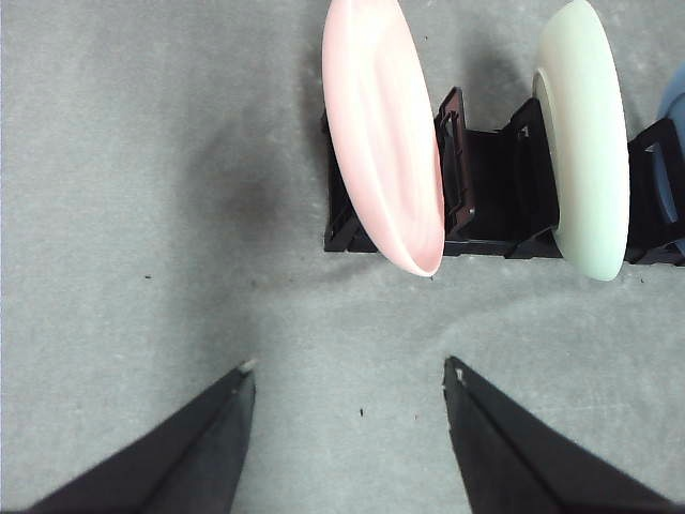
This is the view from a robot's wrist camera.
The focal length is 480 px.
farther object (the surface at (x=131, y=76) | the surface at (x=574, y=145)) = The surface at (x=131, y=76)
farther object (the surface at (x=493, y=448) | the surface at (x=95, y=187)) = The surface at (x=95, y=187)
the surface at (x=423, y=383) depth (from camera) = 375 millimetres
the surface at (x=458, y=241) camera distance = 394 millimetres
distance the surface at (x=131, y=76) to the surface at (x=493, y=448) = 398 millimetres
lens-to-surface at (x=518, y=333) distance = 409 millimetres
